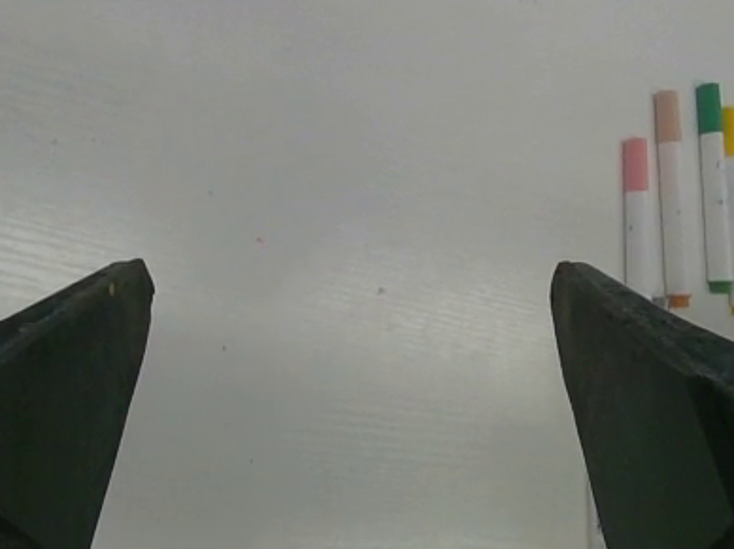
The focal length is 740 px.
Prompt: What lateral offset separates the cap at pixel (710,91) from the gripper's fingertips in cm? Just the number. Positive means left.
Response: -19.9

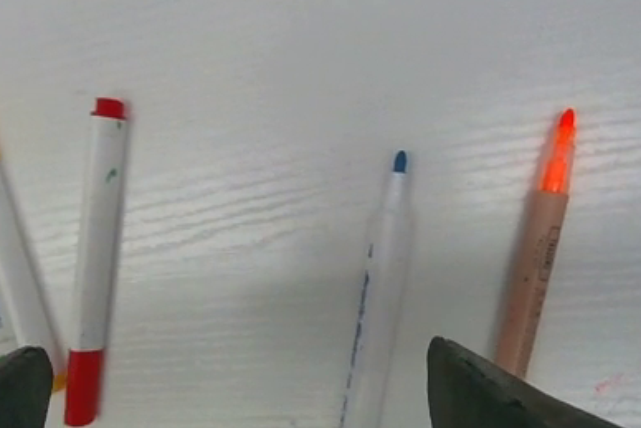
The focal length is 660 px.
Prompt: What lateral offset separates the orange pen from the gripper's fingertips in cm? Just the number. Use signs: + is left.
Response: -9.2

